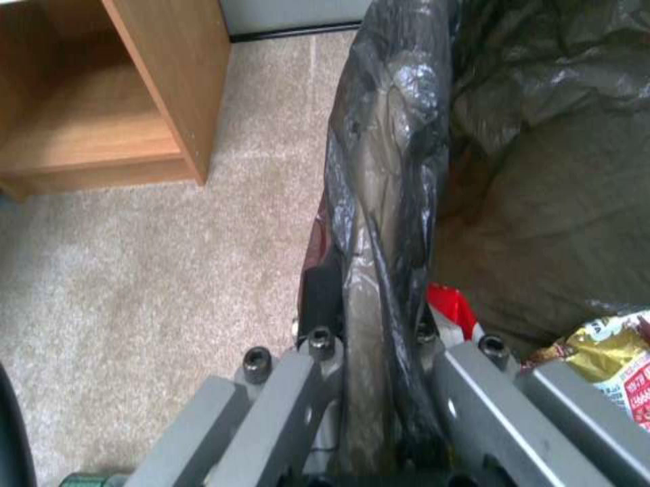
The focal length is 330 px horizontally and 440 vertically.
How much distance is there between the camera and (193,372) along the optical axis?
49.1 centimetres

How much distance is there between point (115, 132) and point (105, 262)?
0.589 ft

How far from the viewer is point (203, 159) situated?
60.8cm

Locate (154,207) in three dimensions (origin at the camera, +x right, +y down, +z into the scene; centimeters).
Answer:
(-31.7, -5.5, 61.6)

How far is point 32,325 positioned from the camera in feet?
1.815

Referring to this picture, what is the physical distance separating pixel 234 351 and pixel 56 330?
12.47 inches

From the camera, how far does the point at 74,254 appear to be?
0.597m

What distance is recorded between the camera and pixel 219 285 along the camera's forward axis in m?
0.539

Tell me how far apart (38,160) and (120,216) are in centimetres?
15.8

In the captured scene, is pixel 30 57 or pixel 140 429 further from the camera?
pixel 30 57

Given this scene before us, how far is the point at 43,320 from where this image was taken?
0.554 metres

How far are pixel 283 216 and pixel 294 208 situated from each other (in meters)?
0.022

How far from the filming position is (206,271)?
0.552 metres

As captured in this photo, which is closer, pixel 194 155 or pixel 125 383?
pixel 125 383

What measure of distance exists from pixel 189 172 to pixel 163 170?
4.8cm

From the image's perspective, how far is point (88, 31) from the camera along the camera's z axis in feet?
2.380

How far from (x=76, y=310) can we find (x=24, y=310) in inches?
3.80

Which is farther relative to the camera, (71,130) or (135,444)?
(71,130)

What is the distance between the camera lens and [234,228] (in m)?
0.575

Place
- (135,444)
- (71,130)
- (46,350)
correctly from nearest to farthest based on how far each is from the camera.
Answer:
1. (135,444)
2. (46,350)
3. (71,130)

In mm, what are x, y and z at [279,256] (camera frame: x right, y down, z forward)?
(-72, 12, 542)

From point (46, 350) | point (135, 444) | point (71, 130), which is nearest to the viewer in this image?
point (135, 444)

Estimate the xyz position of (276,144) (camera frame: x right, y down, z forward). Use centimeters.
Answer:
(-8.9, -14.5, 62.8)
